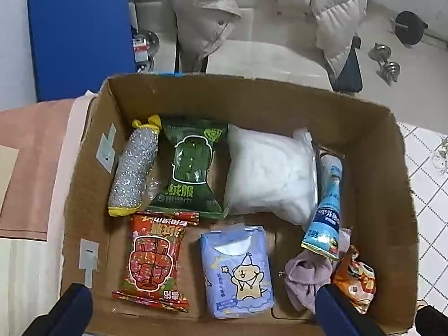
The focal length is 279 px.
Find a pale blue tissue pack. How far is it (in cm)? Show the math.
Location: (236, 271)
Edge pixels: (203, 274), (269, 267)
Span in pixels = √((269 − 203)² + (274 − 267)²) = 66 px
Real span ≈ 7.1 cm
Depth = focal length × real span ÷ span in pixels = 279 × 7.1 ÷ 66 = 30.0 cm
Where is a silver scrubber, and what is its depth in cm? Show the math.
Location: (135, 172)
Edge pixels: (118, 161), (150, 170)
Span in pixels = √((150 − 118)² + (170 − 161)²) = 33 px
Real span ≈ 3.7 cm
Depth = focal length × real span ÷ span in pixels = 279 × 3.7 ÷ 33 = 31.3 cm
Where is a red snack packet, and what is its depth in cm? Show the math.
Location: (153, 260)
Edge pixels: (150, 305), (167, 217)
Span in pixels = √((167 − 150)² + (305 − 217)²) = 90 px
Real span ≈ 9.6 cm
Depth = focal length × real span ÷ span in pixels = 279 × 9.6 ÷ 90 = 29.8 cm
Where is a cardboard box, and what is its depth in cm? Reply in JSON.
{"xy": [372, 174], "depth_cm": 30.7}
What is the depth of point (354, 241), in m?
0.327
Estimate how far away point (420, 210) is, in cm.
34.7
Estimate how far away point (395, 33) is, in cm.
147.2
